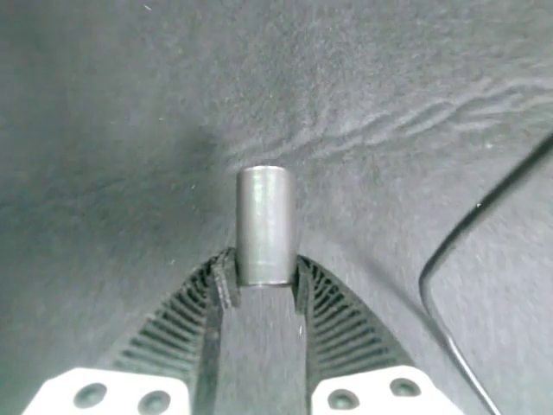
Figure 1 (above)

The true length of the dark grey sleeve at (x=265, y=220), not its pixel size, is 39 millimetres.
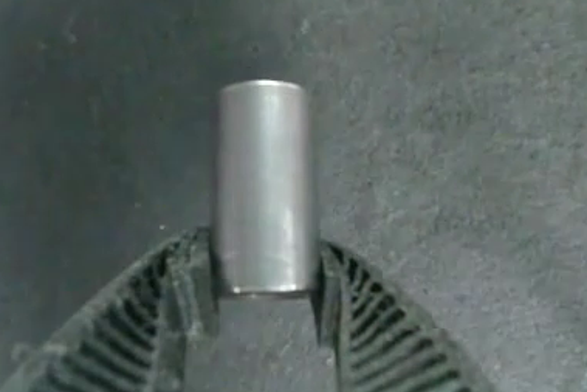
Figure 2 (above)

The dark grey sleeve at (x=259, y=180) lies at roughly 125 millimetres from the camera.
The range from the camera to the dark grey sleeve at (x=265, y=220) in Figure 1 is 125 millimetres.
